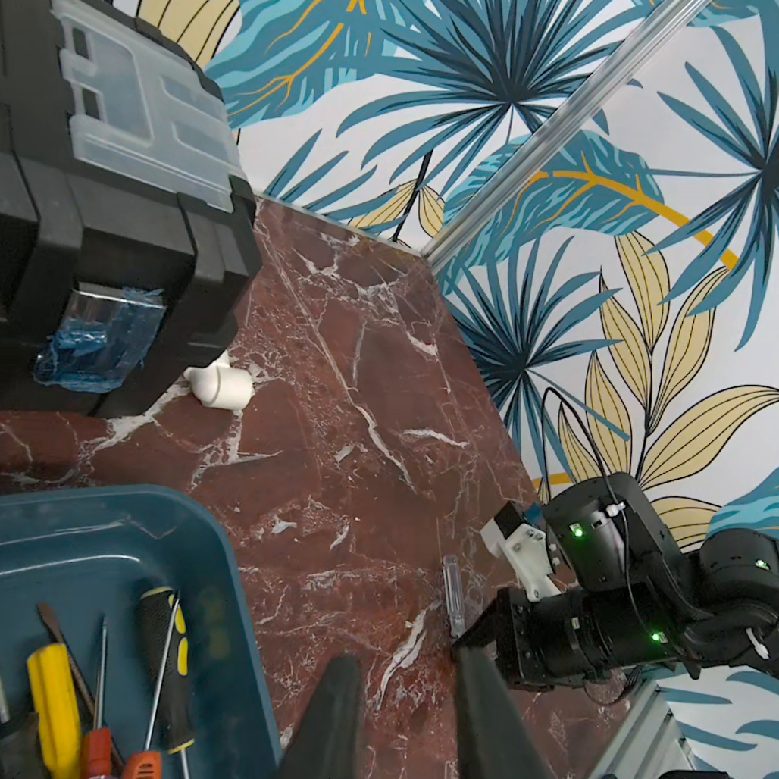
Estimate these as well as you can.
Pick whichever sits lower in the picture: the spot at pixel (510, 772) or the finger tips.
The spot at pixel (510, 772).
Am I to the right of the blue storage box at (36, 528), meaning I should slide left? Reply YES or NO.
YES.
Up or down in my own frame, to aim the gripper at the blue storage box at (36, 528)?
Down.
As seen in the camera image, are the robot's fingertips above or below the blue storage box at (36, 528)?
Below.
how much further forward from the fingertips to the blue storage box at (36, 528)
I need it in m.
Around 0.15 metres.
